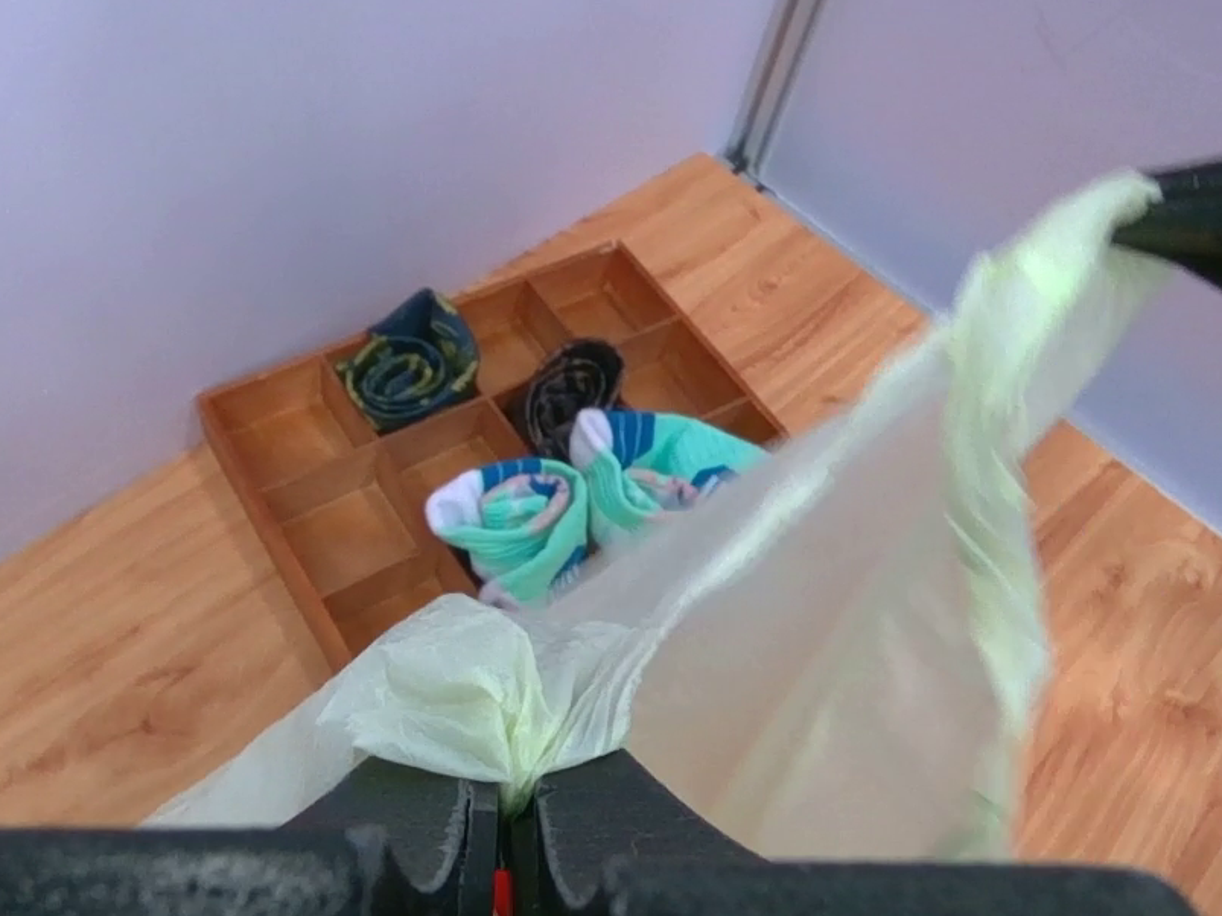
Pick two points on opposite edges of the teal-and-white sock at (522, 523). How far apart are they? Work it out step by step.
Physical span ≈ 8.2 cm
Endpoints: (471, 560), (581, 481)
Span in pixels = √((581 − 471)² + (560 − 481)²) = 135 px
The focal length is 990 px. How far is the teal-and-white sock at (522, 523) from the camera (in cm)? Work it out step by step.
Distance = focal length × physical span ÷ span in pixels = 990 × 8.2 ÷ 135 = 60.1 cm
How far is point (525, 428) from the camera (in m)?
0.654
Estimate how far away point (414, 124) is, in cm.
62.2
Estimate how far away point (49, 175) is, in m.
0.470
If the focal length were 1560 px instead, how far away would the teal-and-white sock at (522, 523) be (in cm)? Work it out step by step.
Distance = focal length × physical span ÷ span in pixels = 1560 × 8.2 ÷ 135 = 94.8 cm
